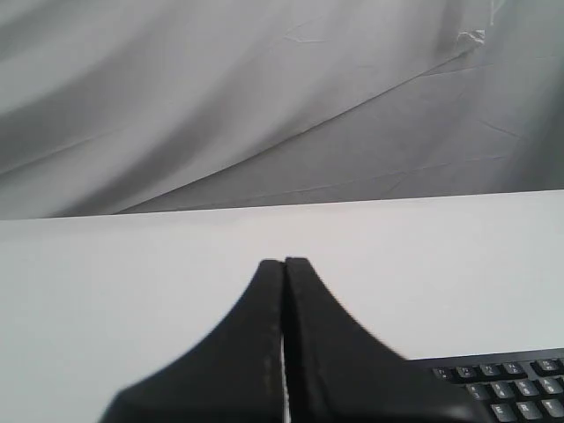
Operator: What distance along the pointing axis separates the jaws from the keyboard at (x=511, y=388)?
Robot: I'd say 6.8 cm.
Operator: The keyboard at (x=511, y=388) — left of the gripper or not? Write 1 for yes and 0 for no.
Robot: 0
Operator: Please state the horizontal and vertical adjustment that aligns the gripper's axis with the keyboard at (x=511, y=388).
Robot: Move 11.3 cm to the right and 9.5 cm down.
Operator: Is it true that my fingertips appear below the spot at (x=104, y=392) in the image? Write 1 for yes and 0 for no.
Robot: 0.
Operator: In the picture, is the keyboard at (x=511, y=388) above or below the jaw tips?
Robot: In the picture, the keyboard at (x=511, y=388) is below the jaw tips.
